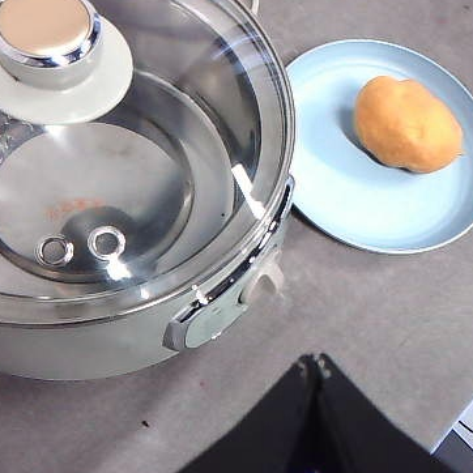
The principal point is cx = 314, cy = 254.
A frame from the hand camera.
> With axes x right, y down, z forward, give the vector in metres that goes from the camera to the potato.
(0.073, -0.101, 0.460)
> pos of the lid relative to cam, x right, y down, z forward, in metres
(-0.086, -0.116, 0.409)
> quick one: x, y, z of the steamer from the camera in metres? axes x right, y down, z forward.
(-0.116, 0.047, 0.299)
